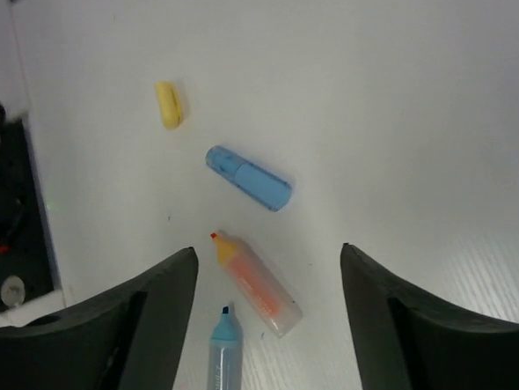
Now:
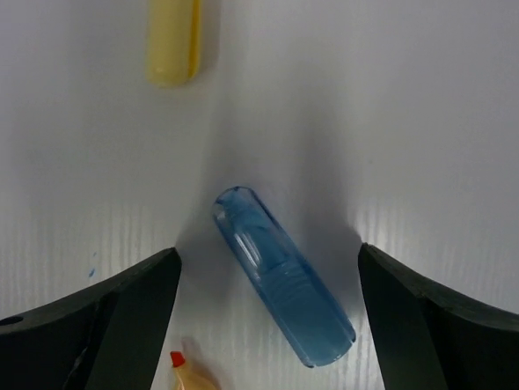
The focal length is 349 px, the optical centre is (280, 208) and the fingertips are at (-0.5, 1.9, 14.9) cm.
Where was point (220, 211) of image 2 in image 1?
[208, 160]
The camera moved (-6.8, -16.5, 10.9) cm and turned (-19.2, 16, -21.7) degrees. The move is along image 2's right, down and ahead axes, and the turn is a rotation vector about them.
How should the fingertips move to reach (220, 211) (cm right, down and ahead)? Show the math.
In image 1: (208, 160)
Lens distortion: small
With the camera's turn undone = (208, 160) rotated by (19.2, -16, 21.7) degrees = (136, -32)
Shift in y = -32 - 211 = -243 px
Pixels from centre = -32 - 208 = -240 px
Depth = (focal length * move down - pixels from centre * move ahead) / shift = (349 * (-16.5) - (-240) * 10.9) / (-243) = (-5758.5 - (-2616)) / (-243) = -3142.5 / (-243) = 12.9 cm
Right of the camera = (x - centre x) * depth / focal length = (220 - 280) * 12.9 / 349 = -2.2 cm
Down from the camera = (y - centre y) * depth / focal length = (211 - 208) * 12.9 / 349 = 0.1 cm
Offset = (right, down, depth) - fingertips = (-2.2, 0.1, 12.9) - (-0.5, 1.9, 14.9) = (-1.7, -1.8, -2.0) cm
Between the fingers? no
